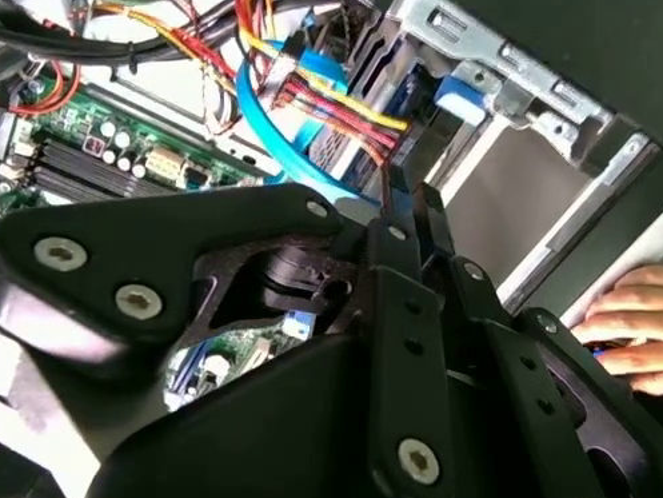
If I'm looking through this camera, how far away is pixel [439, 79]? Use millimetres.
Looks like 180 millimetres.
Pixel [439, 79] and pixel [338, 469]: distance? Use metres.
roughly 0.147 metres
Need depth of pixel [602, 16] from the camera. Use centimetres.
It's 14.5 centimetres away.
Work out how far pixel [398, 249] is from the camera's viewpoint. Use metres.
Roughly 0.113 metres.
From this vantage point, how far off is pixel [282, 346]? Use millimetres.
The depth is 427 millimetres.
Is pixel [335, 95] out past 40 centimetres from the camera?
nope
